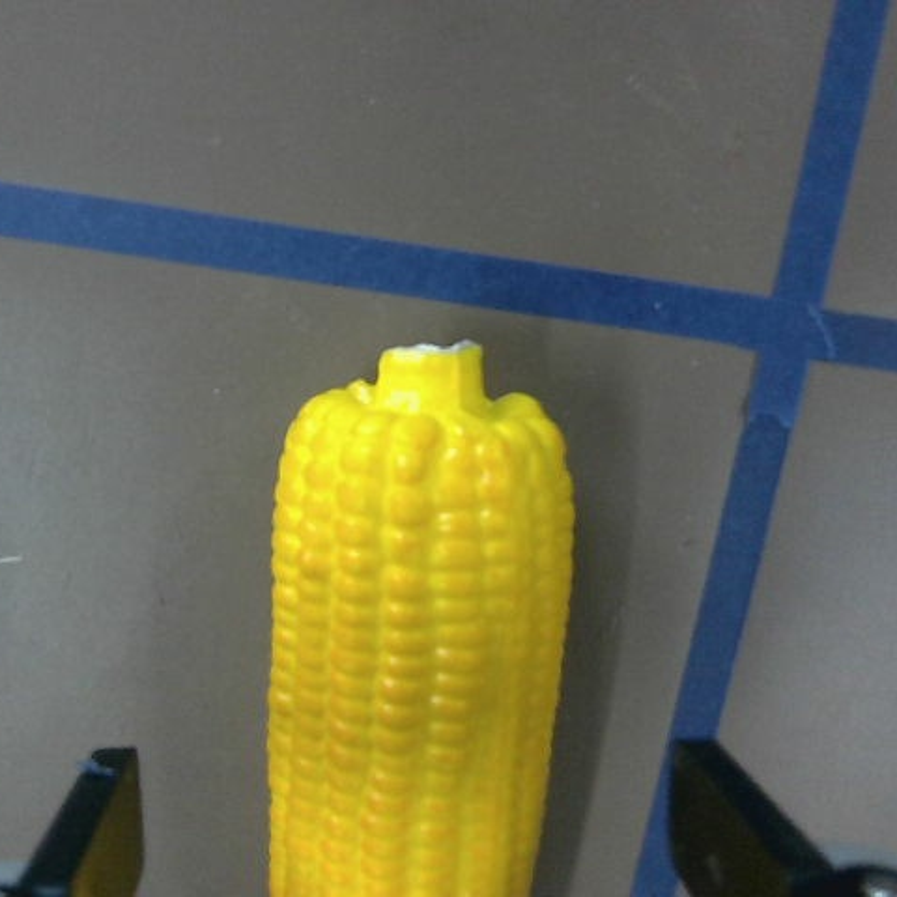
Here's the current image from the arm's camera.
Query: To point directly at the corn at (425, 512), which way does the arm need to shift in the wrist camera view, upward or downward?
Result: Up.
Query: Need depth of the corn at (425, 512) from the camera. Use centimeters. Roughly is fine.
Result: 13 cm.
